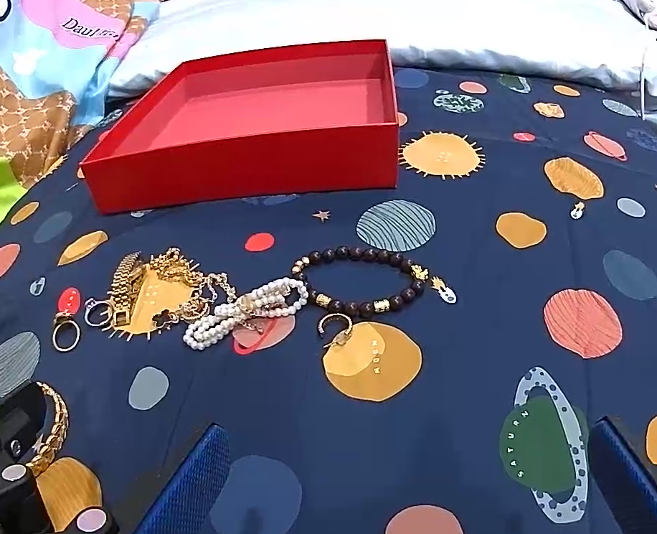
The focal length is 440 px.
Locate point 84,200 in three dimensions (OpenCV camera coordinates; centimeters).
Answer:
(-22.5, -6.3, 35.9)

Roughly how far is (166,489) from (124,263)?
0.723 ft

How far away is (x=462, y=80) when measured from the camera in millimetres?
469

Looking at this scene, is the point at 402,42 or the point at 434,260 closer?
the point at 434,260

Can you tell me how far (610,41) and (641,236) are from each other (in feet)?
1.734

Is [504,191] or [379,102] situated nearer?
[504,191]

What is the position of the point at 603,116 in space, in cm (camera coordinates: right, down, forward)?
(29.4, -17.5, 40.3)

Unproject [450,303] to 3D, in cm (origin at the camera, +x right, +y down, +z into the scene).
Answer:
(6.4, 1.9, 22.9)

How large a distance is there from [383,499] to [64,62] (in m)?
0.654

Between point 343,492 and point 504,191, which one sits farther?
point 504,191

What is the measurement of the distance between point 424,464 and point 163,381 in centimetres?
13.4

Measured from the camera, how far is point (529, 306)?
22.0 centimetres

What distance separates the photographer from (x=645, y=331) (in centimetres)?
19.7

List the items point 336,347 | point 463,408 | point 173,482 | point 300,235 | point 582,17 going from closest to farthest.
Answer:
point 173,482, point 463,408, point 336,347, point 300,235, point 582,17

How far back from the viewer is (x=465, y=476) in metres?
0.160

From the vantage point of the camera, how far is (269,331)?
0.229 m

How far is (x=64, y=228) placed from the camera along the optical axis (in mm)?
330

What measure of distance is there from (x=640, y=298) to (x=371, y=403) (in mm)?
171

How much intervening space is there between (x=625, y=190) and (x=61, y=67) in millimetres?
680

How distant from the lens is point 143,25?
0.697 meters

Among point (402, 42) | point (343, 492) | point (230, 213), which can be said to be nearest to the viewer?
point (343, 492)

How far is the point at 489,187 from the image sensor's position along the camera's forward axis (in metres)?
0.302

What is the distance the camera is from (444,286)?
23.8 centimetres
